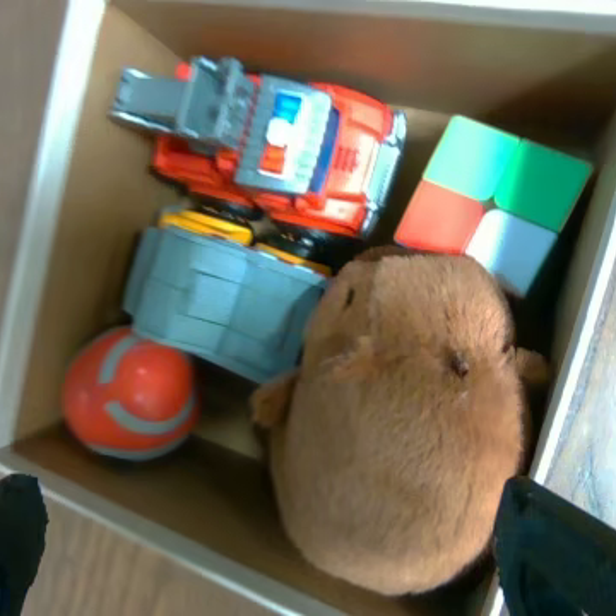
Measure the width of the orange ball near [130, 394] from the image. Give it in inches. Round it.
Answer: 2in
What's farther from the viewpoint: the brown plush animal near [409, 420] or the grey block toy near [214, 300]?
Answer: the grey block toy
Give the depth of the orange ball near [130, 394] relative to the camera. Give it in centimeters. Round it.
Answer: 22cm
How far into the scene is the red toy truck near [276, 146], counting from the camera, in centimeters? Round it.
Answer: 20cm
